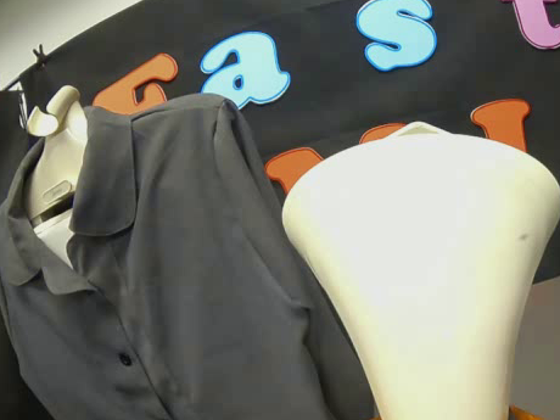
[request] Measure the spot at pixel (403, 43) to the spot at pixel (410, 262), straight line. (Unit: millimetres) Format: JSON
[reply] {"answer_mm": 985}
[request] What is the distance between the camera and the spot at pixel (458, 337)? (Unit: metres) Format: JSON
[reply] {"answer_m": 0.101}
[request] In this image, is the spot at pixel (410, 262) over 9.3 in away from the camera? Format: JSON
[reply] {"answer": false}
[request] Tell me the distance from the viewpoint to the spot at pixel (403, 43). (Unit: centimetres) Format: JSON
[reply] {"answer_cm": 91.7}
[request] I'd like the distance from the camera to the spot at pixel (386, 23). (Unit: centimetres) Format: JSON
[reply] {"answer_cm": 91.5}
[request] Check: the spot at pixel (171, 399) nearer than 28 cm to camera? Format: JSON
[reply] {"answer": false}
